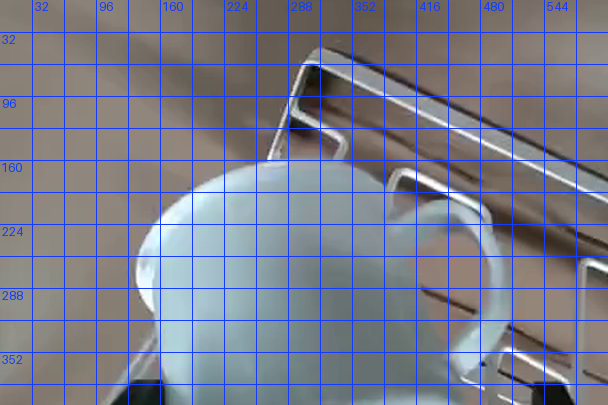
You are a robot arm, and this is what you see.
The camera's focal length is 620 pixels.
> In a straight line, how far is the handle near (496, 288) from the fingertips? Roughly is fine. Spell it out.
Five centimetres
